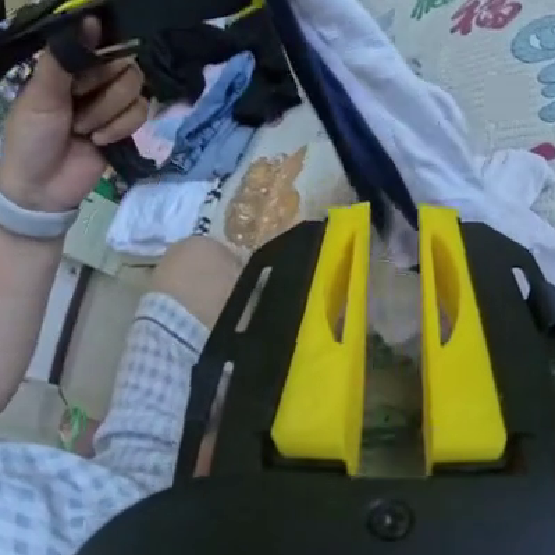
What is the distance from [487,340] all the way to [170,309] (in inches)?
17.26

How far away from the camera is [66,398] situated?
2.612 m

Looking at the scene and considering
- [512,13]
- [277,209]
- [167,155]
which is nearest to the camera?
[512,13]

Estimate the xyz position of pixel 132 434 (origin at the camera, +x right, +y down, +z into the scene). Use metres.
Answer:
(-0.153, 0.159, 0.387)

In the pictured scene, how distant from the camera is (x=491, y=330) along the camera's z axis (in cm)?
7.1

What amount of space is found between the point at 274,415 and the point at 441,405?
3.0 centimetres

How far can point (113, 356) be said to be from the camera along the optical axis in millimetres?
2207

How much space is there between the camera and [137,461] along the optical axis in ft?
1.192

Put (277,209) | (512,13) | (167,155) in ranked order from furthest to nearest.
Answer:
1. (167,155)
2. (277,209)
3. (512,13)

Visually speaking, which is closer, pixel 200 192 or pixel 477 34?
pixel 477 34

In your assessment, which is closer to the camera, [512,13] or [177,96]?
[512,13]

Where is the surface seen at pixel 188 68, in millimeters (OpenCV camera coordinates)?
(-189, -381, 685)

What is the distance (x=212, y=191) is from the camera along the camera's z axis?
28.20 inches

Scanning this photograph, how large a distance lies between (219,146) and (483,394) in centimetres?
71.6

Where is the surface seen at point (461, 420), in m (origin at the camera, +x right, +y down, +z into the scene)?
(0.030, 0.026, 0.060)

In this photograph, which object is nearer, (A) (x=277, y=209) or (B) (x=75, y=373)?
(A) (x=277, y=209)

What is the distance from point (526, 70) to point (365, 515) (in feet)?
1.497

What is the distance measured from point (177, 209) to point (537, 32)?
2.079 feet

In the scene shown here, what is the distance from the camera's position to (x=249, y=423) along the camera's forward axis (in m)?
0.070

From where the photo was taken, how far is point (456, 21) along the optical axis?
428mm

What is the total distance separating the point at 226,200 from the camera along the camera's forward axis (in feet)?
2.255

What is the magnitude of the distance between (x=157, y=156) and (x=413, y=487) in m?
0.716

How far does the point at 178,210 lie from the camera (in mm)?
707
